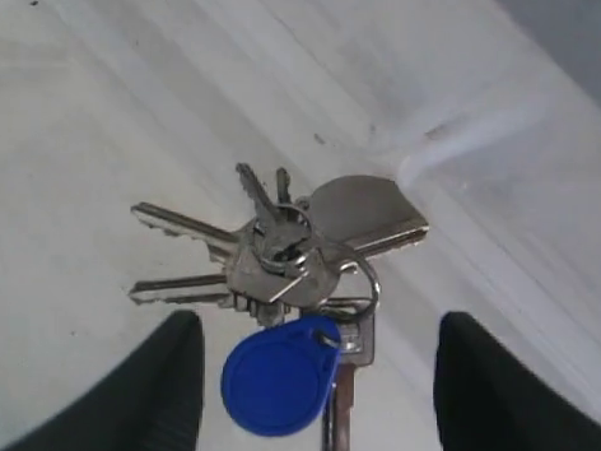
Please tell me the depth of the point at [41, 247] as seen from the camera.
26.7 centimeters.

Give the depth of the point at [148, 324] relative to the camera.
27.0 centimeters.

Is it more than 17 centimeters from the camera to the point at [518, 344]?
Yes.

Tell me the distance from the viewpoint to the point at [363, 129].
29.7 centimeters.

